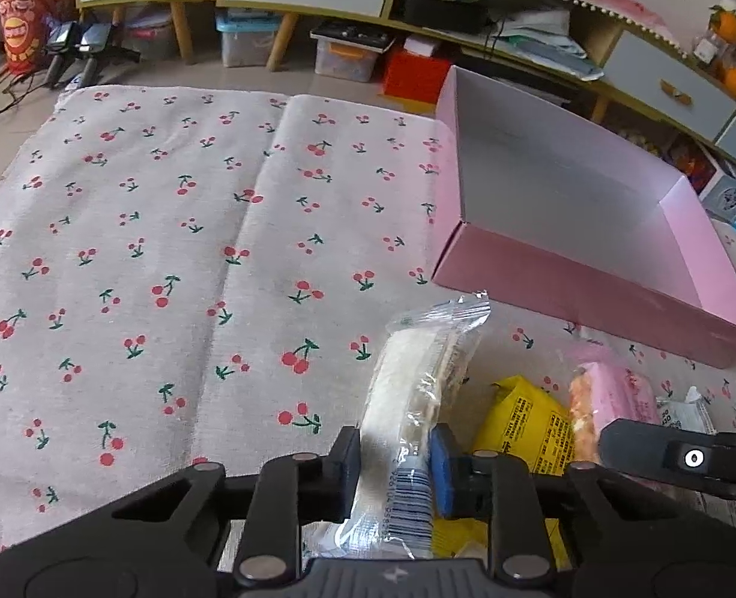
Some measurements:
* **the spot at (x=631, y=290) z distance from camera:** 0.210m.
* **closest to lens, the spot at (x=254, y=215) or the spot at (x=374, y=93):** The spot at (x=254, y=215).
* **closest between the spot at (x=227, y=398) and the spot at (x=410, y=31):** The spot at (x=227, y=398).
